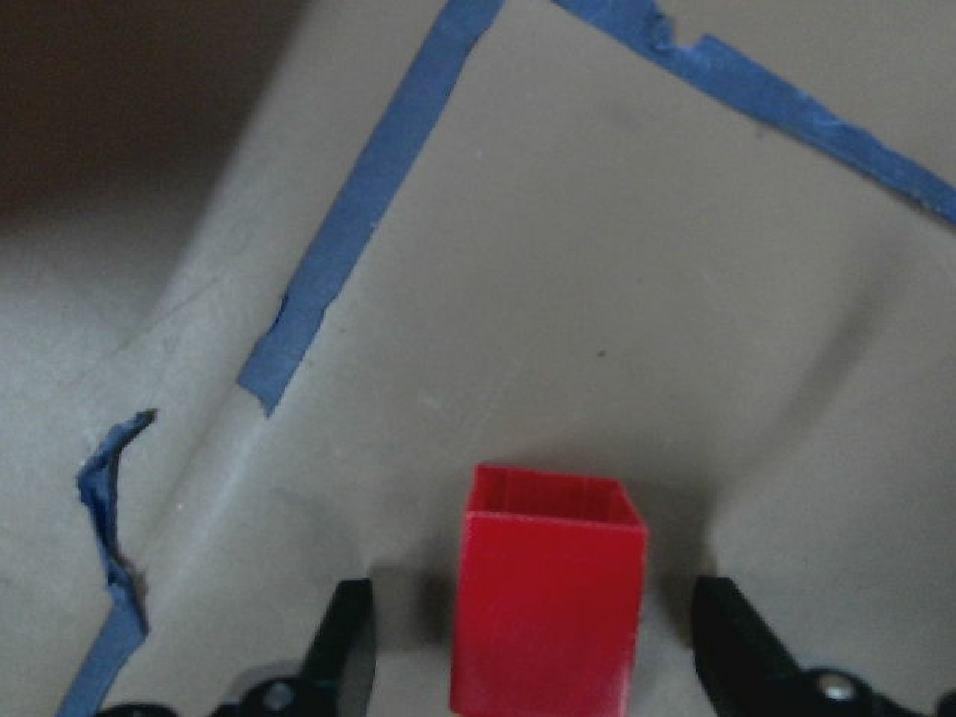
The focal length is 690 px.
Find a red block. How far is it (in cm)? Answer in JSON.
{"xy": [553, 548], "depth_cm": 11.7}
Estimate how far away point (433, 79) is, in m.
0.140
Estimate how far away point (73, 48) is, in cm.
14.2
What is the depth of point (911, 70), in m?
0.136
